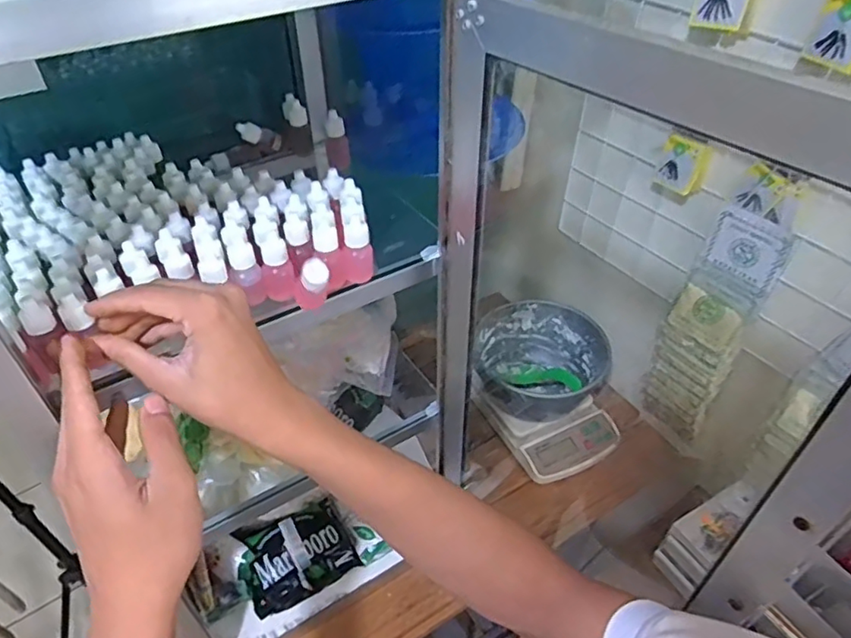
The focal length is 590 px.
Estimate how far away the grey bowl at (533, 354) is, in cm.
89.4
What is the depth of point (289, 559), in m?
0.689
